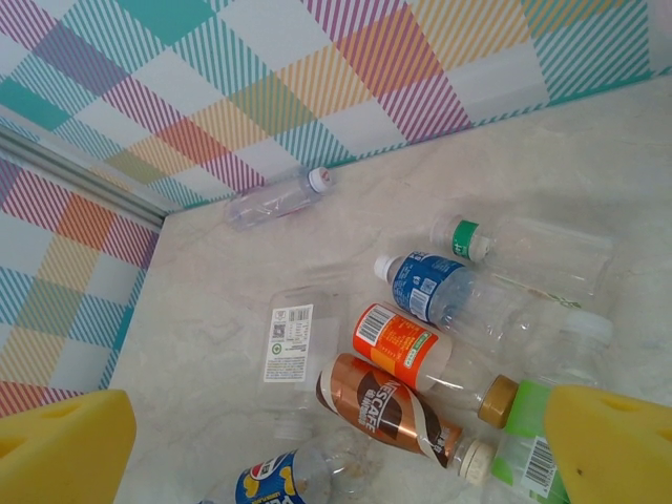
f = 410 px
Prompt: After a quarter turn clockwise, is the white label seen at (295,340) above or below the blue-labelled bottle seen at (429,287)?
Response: Above

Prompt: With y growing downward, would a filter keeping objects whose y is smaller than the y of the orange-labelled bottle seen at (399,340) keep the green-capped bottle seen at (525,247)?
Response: Yes

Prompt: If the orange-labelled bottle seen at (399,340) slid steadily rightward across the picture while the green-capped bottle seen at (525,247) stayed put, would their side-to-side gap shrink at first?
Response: Yes

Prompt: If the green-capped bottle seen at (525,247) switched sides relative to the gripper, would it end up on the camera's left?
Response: Yes

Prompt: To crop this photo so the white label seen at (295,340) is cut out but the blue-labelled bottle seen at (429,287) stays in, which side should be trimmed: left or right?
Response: Left

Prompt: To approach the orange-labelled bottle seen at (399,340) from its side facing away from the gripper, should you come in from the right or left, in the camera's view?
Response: Right

